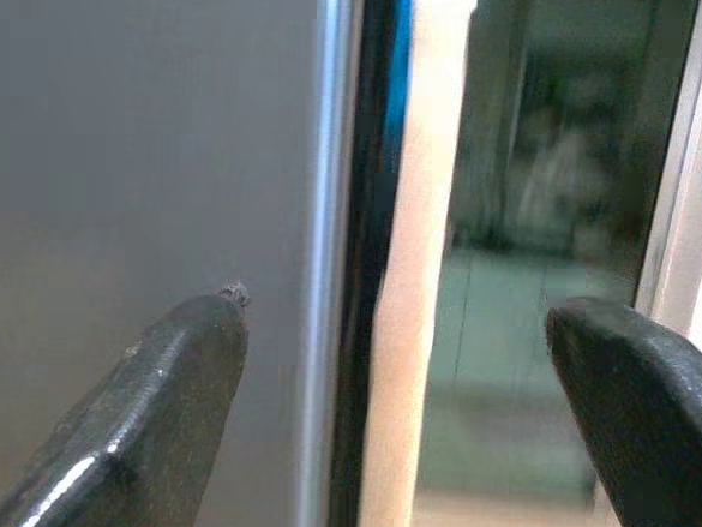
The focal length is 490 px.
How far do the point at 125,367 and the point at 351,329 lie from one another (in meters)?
0.121

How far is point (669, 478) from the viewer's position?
0.063 m

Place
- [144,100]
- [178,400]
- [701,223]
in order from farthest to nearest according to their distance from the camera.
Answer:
[701,223]
[144,100]
[178,400]

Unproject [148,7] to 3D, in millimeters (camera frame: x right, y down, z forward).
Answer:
(-64, -80, 156)

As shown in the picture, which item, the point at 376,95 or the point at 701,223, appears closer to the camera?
the point at 376,95

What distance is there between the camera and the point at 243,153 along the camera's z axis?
0.544 feet

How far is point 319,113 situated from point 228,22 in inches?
1.57

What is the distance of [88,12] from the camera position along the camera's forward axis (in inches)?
6.18

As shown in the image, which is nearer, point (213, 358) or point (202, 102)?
point (213, 358)

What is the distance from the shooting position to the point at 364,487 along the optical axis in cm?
20.6

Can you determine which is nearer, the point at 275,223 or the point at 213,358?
the point at 213,358

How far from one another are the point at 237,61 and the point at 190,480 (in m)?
0.132

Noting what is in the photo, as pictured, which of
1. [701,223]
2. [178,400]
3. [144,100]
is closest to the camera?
[178,400]

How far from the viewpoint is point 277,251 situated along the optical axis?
0.173 m

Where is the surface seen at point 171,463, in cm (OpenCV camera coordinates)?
(-2.4, 2.7, 6.6)

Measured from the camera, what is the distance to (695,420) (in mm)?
59

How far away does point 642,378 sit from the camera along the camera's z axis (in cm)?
6.8

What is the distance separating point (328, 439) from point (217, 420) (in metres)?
0.116

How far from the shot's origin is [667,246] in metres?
1.051

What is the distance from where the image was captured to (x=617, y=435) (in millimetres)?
74

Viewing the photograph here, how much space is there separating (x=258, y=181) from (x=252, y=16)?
0.171 ft

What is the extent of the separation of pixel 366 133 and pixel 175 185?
0.221ft

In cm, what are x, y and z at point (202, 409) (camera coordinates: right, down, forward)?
(-2.3, 2.3, 7.6)
